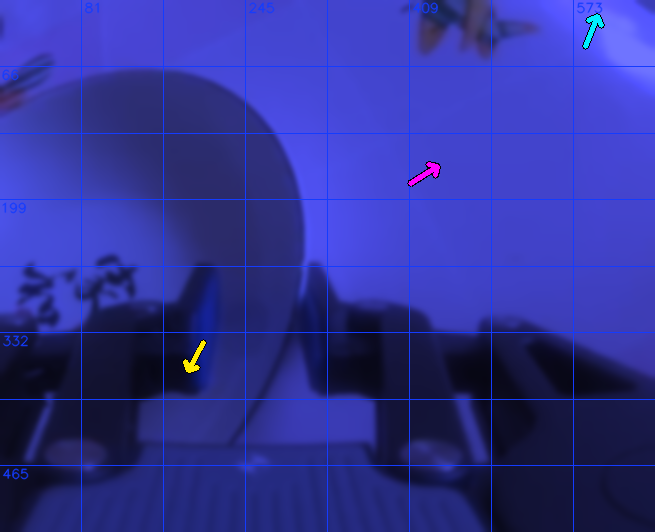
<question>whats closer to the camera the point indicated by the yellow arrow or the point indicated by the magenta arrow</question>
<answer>the point indicated by the yellow arrow</answer>
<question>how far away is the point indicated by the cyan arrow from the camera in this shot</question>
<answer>21.7 centimeters</answer>
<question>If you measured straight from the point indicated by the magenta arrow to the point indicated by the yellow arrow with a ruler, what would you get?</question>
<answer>12.9 centimeters</answer>
